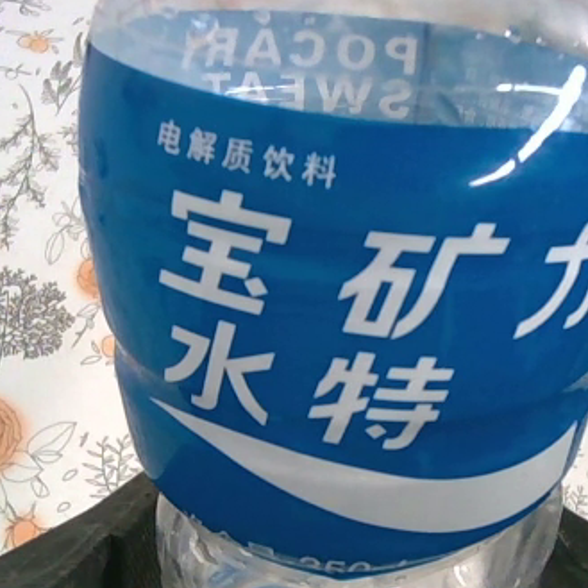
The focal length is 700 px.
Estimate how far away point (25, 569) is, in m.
0.087
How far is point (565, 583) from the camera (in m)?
0.087
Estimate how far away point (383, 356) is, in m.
0.060
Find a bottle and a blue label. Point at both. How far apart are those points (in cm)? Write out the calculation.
Bottle: pixel (370, 172), depth ~ 5.3 cm
Blue label: pixel (363, 306), depth ~ 5.8 cm
Difference across the image ~ 1.0 cm
Depth difference = 5.8 - 5.3 = 0.5 cm
Straight-line distance = sqrt(difference across the image**2 + depth difference**2) = sqrt(1.0**2 + 0.5**2) = 1.1 cm
